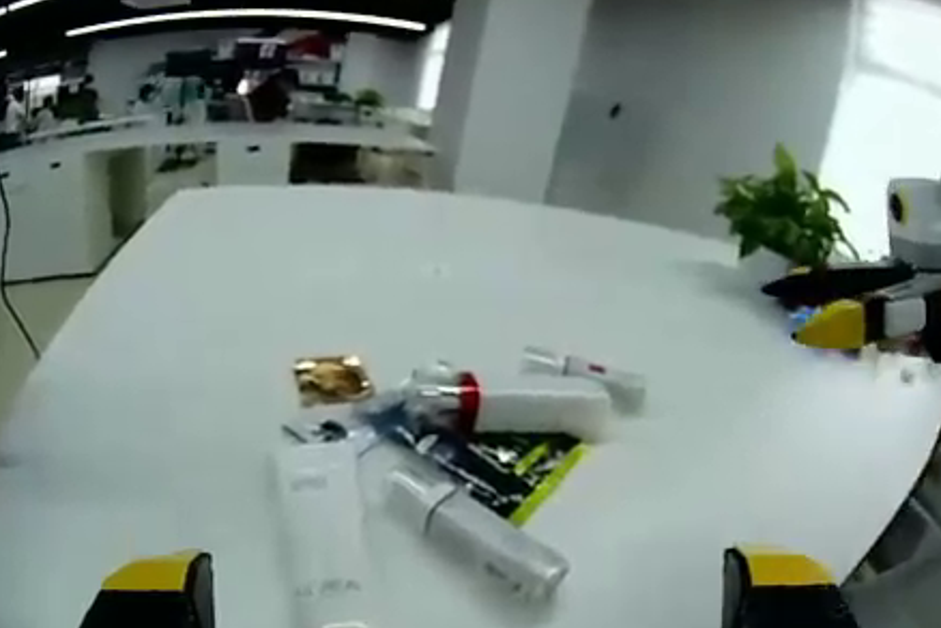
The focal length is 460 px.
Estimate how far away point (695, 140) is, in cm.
229.5
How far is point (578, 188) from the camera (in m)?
3.248
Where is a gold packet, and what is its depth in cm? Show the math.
Position in the image: (327, 379)
Opposite edges: (296, 382), (369, 376)
Size in pixels = sqrt((369 - 296)^2 + (382 - 376)^2) = 73 px
True size: about 6.4 cm
Depth = focal length * true size / size in pixels = 460 * 6.4 / 73 = 40.3 cm
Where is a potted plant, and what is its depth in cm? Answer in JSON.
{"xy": [780, 213], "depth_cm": 82.6}
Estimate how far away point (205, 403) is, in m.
0.325
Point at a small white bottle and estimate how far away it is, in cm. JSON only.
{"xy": [426, 500], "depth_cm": 25.8}
